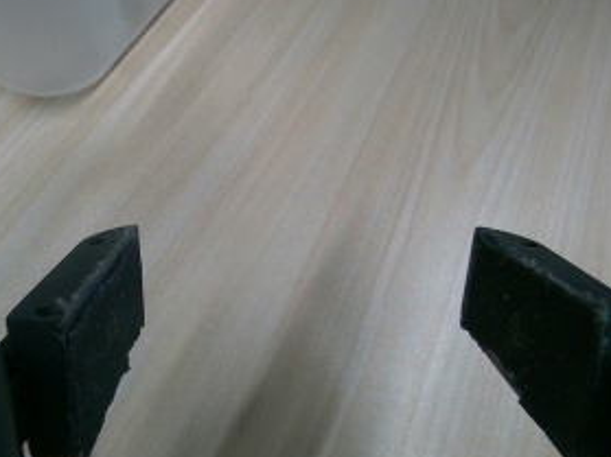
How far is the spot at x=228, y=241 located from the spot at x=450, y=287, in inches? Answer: 2.8 in.
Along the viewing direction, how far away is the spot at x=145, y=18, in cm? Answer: 16.2 cm.
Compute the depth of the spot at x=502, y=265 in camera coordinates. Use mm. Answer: 86 mm.
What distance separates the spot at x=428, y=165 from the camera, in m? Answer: 0.174 m.
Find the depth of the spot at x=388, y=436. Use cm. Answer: 13.1 cm.
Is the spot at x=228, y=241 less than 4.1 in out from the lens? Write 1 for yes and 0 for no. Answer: 0
